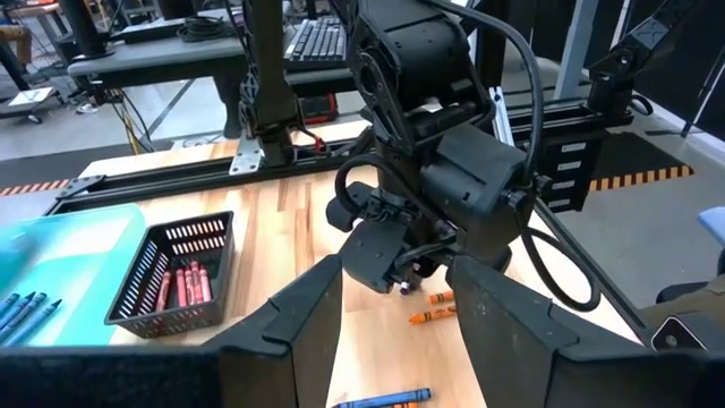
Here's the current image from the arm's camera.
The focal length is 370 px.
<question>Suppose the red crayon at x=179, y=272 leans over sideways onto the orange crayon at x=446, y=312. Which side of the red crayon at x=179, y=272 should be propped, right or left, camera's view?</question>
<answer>right</answer>
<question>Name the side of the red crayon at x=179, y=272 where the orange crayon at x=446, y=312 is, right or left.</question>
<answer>right</answer>
